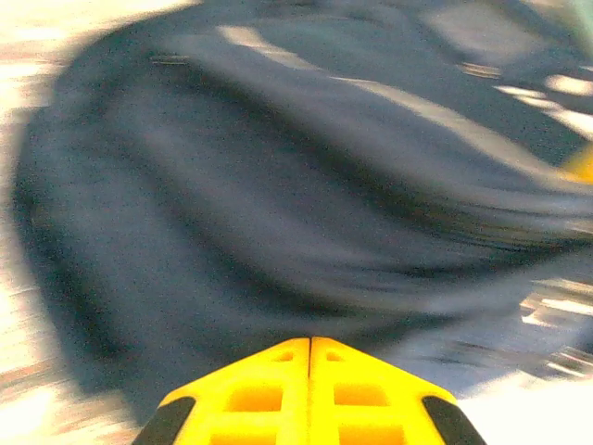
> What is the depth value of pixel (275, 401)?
71 mm
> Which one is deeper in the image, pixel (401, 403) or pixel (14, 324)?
pixel (14, 324)
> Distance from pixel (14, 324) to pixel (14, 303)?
13 mm
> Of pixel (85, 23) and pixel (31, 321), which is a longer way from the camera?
pixel (85, 23)
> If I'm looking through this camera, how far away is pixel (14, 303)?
215 mm
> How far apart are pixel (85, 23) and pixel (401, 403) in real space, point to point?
387 mm
